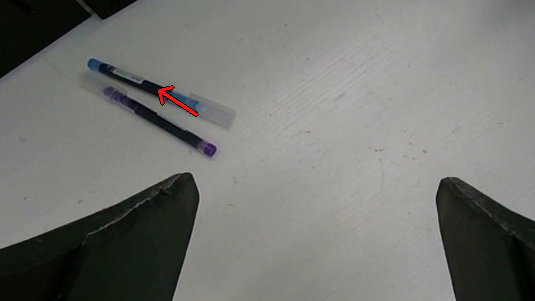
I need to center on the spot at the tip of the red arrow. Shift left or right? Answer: left
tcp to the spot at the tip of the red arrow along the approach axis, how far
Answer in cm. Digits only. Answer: 17.5
